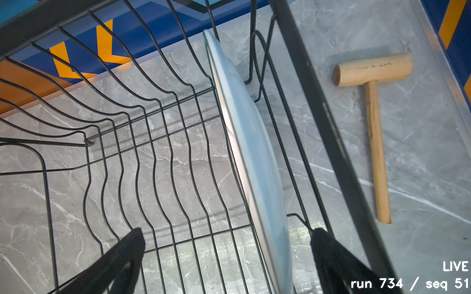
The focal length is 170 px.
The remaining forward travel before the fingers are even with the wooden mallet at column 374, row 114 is 122 mm.
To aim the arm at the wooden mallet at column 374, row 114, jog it 171 mm right and 28 mm up.
